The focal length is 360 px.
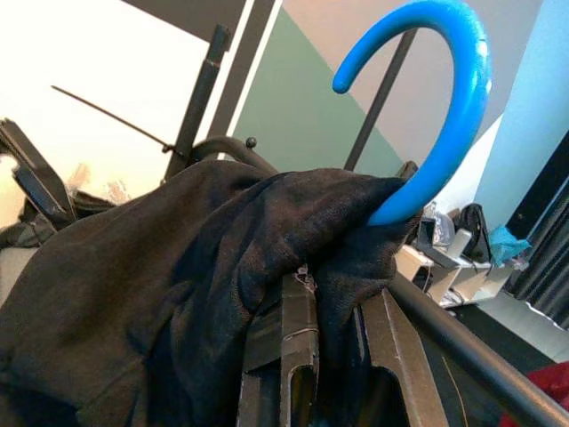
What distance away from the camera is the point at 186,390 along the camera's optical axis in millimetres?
99

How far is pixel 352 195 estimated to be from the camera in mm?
80

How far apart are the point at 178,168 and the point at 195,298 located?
1.089 feet

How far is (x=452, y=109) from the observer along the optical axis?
0.080 m

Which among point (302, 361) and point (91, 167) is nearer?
point (302, 361)

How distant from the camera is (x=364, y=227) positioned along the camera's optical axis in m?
0.081

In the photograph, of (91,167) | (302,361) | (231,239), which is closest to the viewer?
(302,361)

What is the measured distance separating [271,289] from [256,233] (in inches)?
0.68

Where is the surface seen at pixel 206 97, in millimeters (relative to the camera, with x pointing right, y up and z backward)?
(-94, 126, -409)

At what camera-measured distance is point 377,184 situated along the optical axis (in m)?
0.081

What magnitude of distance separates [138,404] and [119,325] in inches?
1.12

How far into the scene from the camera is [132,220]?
134mm

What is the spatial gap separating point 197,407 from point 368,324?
58 mm

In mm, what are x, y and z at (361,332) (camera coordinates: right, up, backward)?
(14, -25, -70)

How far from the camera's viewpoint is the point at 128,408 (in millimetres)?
114

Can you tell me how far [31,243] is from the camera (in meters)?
0.844

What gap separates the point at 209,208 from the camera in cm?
14.1

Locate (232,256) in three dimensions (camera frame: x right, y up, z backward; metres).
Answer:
(-0.016, -0.014, -0.099)

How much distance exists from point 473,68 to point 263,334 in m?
0.066

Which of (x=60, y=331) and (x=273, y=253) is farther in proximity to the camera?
(x=60, y=331)

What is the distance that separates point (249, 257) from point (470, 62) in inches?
2.48

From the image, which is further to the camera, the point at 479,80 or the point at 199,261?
the point at 199,261

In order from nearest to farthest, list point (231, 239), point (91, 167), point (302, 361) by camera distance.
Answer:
1. point (302, 361)
2. point (231, 239)
3. point (91, 167)
